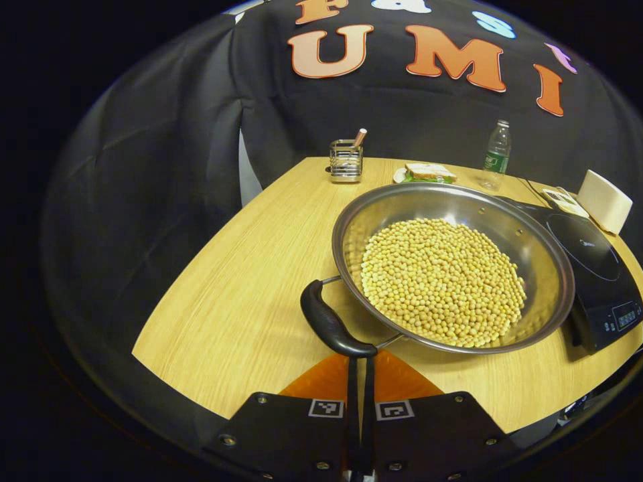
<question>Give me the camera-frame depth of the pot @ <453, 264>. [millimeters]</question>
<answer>222 millimeters</answer>
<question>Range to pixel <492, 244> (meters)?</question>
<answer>0.235 meters</answer>
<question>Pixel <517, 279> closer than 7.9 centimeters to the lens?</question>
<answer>no</answer>
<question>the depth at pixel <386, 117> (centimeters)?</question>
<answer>58.3 centimeters</answer>
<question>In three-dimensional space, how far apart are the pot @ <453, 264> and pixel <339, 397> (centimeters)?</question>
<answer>22.0 centimeters</answer>
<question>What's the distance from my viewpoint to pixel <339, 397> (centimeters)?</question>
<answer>7.5 centimeters</answer>
